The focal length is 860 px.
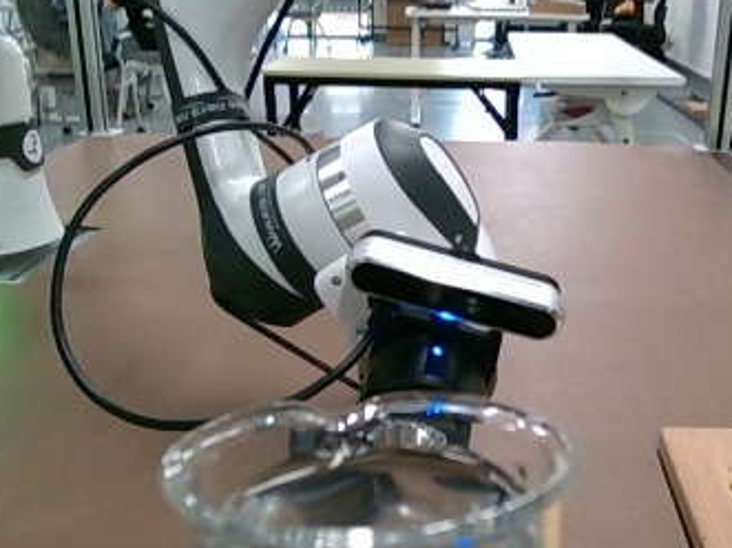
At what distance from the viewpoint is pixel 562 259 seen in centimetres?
97.9

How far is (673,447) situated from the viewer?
0.569 meters

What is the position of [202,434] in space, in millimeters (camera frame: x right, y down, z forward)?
(-26, 25, 141)

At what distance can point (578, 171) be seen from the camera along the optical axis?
4.515 feet

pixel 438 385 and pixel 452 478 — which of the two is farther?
pixel 438 385

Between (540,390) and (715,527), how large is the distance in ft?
0.710

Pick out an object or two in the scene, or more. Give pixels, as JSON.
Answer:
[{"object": "glass", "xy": [368, 546]}]

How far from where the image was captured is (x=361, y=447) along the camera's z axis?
0.440ft

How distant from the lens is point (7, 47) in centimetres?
94.3

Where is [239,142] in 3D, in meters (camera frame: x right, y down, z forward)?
(-0.072, -0.077, 0.511)

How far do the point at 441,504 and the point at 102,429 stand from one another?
0.573 meters

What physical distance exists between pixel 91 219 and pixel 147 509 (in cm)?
66.0

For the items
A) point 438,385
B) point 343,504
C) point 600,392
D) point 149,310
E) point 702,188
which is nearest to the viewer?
point 343,504

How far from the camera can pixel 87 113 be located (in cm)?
166.4

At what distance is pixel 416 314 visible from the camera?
395mm

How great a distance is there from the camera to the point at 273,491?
0.403 feet

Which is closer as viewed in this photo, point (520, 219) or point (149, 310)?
point (149, 310)

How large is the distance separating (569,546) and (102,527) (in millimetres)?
283
